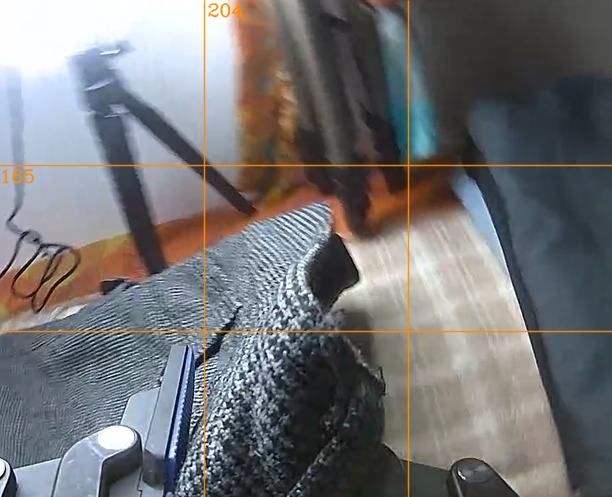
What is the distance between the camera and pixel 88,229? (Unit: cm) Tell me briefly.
It's roughly 35.5 cm from the lens.
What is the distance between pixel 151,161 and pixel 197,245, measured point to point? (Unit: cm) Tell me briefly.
I get 8.2 cm.
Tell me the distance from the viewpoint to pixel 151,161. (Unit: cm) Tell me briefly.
33.7 cm from the camera.
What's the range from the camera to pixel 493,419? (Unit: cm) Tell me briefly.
Roughly 18.6 cm.
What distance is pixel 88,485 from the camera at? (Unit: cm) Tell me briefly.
5.7 cm from the camera.
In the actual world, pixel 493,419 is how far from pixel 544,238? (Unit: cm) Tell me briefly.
Roughly 8.9 cm in a straight line.
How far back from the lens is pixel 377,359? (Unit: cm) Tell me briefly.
It's 22.9 cm away.
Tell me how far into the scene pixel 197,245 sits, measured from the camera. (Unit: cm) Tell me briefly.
It's about 34.3 cm away.
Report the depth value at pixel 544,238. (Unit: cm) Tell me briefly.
I'd say 17.6 cm.
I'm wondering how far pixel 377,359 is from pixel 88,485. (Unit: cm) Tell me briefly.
approx 18.8 cm
